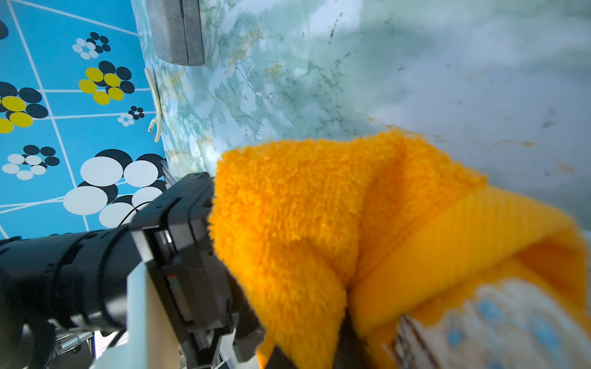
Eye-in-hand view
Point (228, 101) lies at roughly 9 in from the camera.
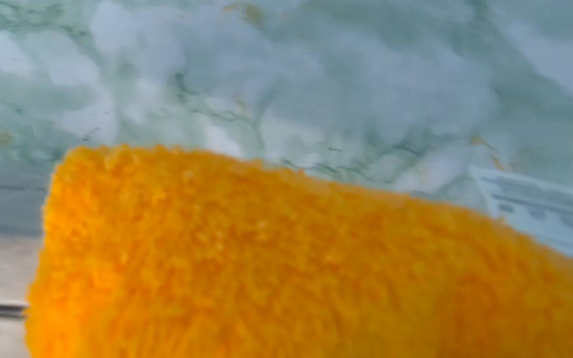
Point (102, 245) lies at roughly 2 in from the camera.
